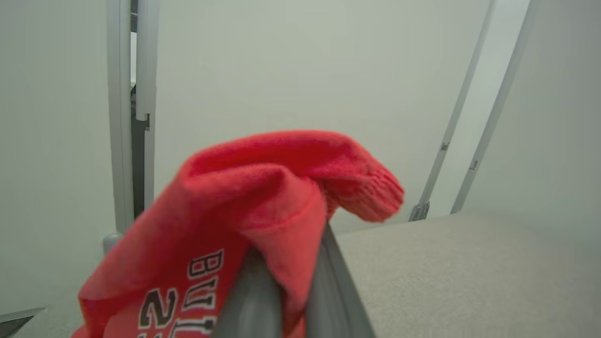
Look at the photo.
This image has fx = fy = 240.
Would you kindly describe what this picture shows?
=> A gripper is holding up a piece of clothing with dark and white lettering above a pale speckled surface, with plain light panels behind it.
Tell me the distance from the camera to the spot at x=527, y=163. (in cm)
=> roughly 80.3 centimetres
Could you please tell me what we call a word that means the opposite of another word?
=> An antonym
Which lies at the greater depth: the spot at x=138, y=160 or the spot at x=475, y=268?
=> the spot at x=138, y=160
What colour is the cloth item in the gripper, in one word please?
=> Red
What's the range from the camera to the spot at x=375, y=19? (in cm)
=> roughly 62.1 centimetres
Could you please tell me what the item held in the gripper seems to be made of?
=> It seems to be made of soft fabric.
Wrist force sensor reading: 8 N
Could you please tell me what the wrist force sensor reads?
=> The wrist force sensor reads 8 N.
